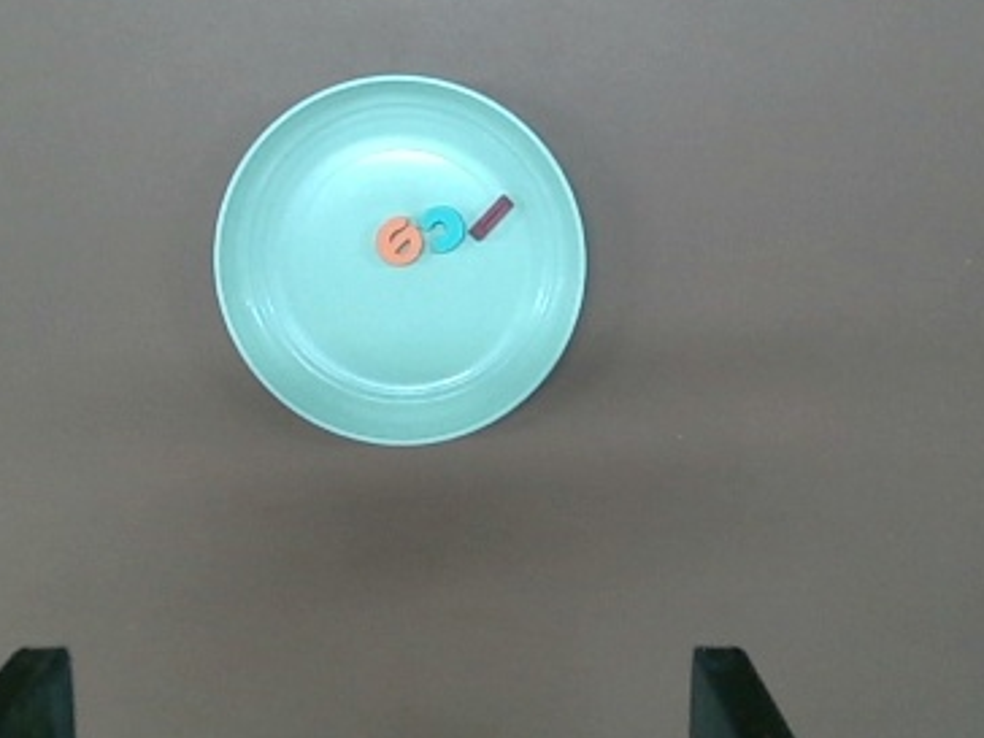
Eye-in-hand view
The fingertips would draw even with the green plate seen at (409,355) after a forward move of 41.4 centimetres.
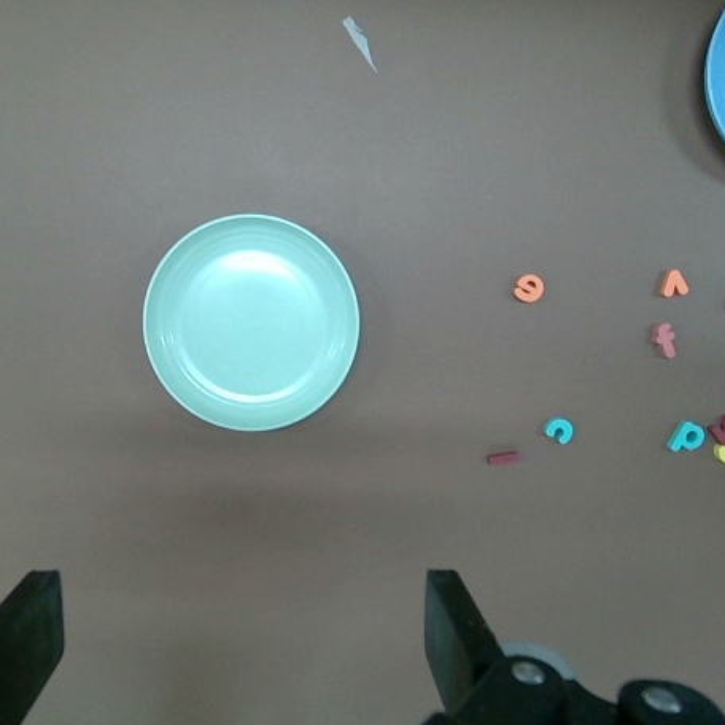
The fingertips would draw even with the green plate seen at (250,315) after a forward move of 42.0 centimetres.
